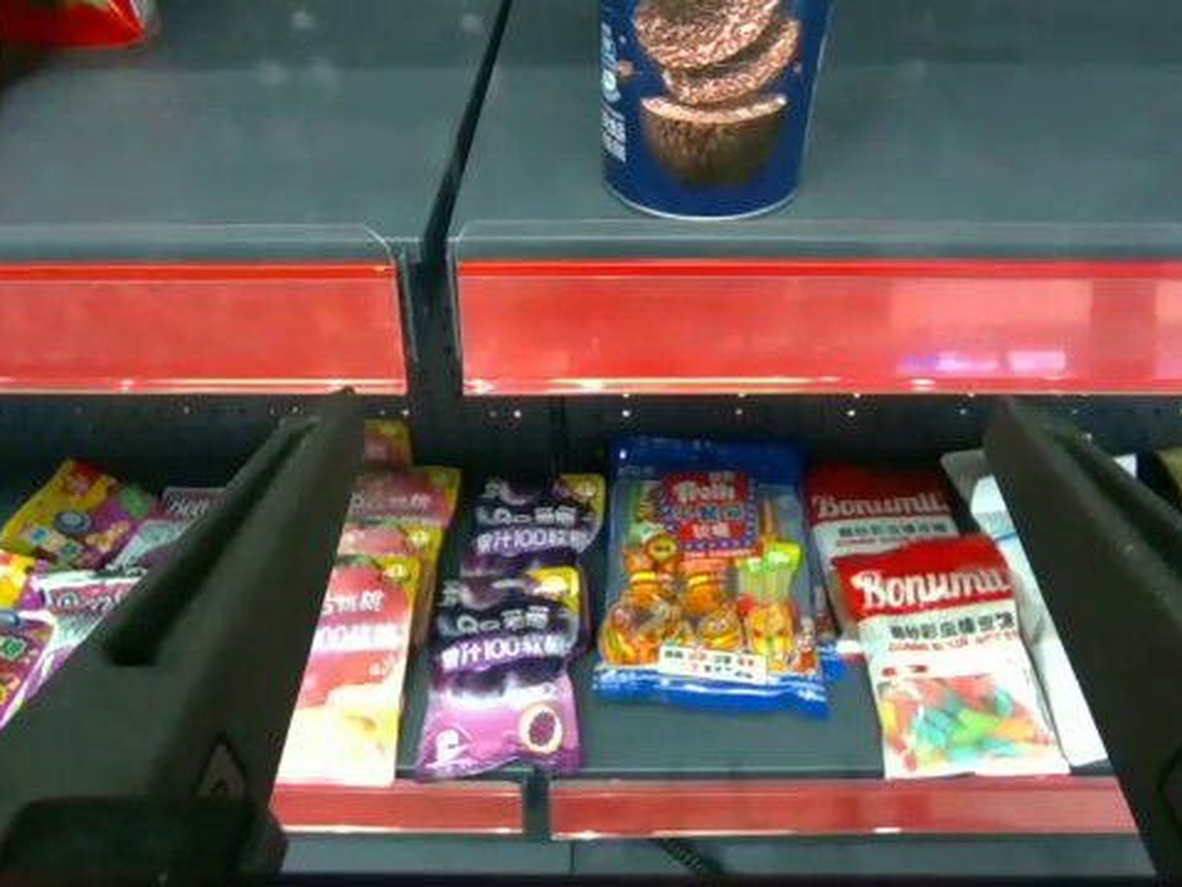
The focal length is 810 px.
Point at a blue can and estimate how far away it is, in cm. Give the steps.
Location: (710, 62)
Endpoints: (604, 109), (808, 109)
Apparent span = 808 - 604 = 204 px
Real span ≈ 6.6 cm
Depth = focal length * real span / apparent span = 810 * 6.6 / 204 = 26.2 cm
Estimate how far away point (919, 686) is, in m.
0.556
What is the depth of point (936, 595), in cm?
58.2
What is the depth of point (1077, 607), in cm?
10.1
